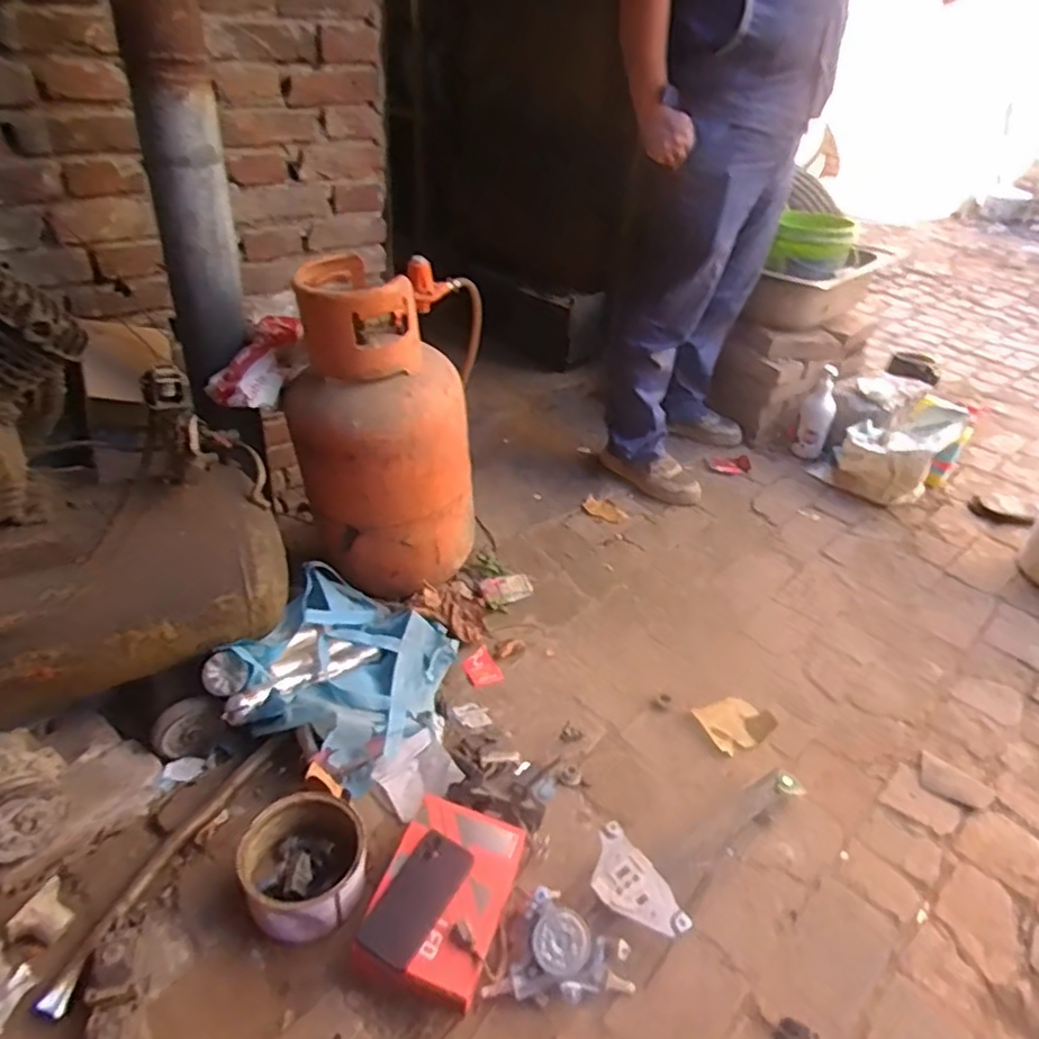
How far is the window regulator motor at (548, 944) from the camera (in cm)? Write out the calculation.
Edges: (481, 989), (635, 989)
Physical size across the line of sight: about 19.4 cm
Size in the image = 635 - 481 = 154 px
Focal length: about 700 px
Depth = focal length * physical size / size in the image = 700 * 19.4 / 154 = 88.2 cm
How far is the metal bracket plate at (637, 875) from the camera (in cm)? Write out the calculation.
Edges: (599, 831), (687, 932)
Physical size across the line of sight: about 18.2 cm
Size in the image = sqrt((687 - 599)^2 + (932 - 831)^2) = 134 px
Depth = focal length * physical size / size in the image = 700 * 18.2 / 134 = 95.1 cm
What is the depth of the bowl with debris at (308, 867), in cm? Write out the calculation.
Edges: (301, 791), (301, 944)
Physical size across the line of sight: about 20.6 cm
Size in the image = 944 - 791 = 153 px
Depth = focal length * physical size / size in the image = 700 * 20.6 / 153 = 94.2 cm
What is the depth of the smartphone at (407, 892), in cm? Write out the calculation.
Edges: (452, 841), (374, 958)
Physical size across the line of sight: about 18.0 cm
Size in the image = sqrt((452 - 374)^2 + (958 - 841)^2) = 141 px
Depth = focal length * physical size / size in the image = 700 * 18.0 / 141 = 89.4 cm
